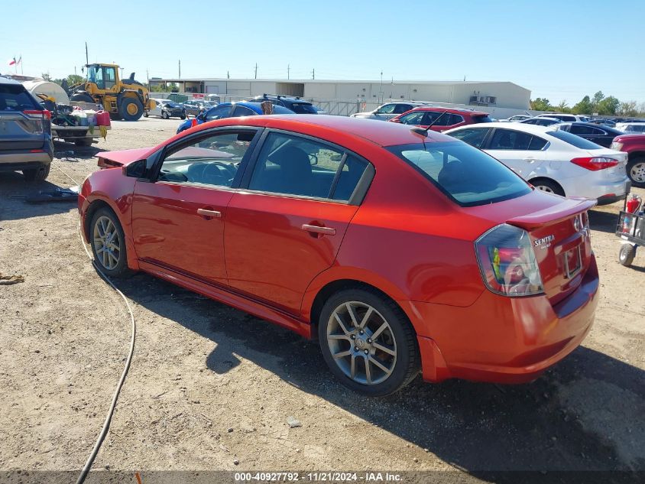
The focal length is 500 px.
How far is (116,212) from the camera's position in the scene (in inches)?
183

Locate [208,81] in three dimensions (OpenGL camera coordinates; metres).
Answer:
(-17.46, 24.53, -75.74)

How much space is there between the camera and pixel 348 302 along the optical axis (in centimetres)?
310

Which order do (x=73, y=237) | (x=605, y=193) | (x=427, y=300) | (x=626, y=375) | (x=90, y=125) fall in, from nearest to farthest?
(x=427, y=300) < (x=626, y=375) < (x=73, y=237) < (x=605, y=193) < (x=90, y=125)

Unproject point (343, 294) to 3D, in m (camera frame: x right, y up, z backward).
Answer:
(0.13, -0.33, -3.10)

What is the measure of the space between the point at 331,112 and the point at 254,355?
157 ft

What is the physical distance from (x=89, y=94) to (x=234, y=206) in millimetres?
26568

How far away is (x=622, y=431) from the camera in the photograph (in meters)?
2.96

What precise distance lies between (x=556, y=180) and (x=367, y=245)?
6271 mm

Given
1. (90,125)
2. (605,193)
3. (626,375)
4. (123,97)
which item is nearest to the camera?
(626,375)

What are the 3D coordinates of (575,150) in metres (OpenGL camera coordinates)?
(4.12, 1.49, -8.08)

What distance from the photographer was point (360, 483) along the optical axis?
2504 millimetres

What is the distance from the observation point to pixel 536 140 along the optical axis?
842cm

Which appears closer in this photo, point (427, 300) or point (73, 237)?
point (427, 300)

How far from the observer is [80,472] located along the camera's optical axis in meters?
2.50

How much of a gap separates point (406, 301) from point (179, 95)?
196 feet

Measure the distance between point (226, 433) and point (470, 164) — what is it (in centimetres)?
239

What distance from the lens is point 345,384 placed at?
3254 millimetres

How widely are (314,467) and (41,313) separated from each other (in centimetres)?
285

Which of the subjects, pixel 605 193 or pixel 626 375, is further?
pixel 605 193

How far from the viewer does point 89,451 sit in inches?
104

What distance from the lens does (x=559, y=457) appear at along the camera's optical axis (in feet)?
8.89
